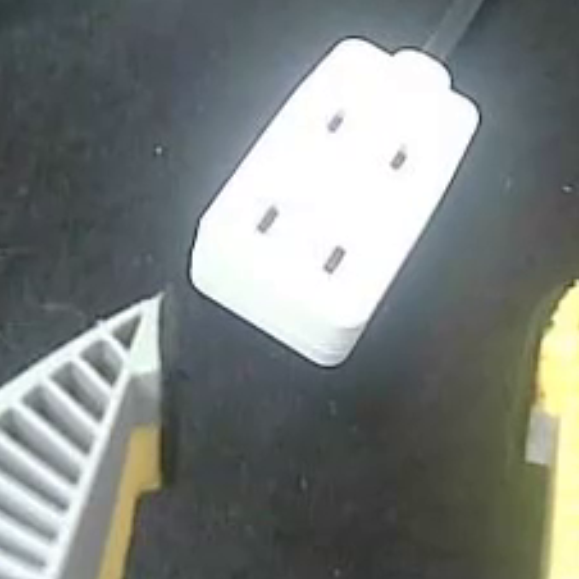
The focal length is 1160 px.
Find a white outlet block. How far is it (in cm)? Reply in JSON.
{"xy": [336, 190], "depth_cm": 18.0}
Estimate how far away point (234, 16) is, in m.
0.218
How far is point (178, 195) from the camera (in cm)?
19.9
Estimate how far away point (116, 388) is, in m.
0.109
